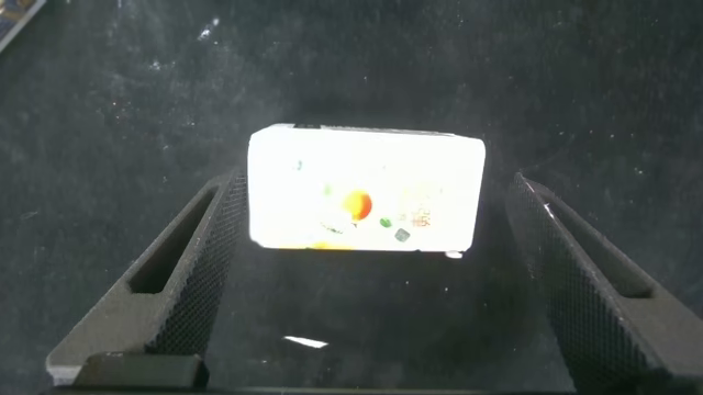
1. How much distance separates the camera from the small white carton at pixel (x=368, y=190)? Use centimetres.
11.9cm
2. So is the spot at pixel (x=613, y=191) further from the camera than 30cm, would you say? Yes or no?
no
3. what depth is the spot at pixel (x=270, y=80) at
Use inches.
5.8in
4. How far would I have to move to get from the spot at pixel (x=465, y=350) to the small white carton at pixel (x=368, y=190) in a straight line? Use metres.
0.122m
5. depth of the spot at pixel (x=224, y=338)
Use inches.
6.9in
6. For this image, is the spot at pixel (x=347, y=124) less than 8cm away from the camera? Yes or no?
no
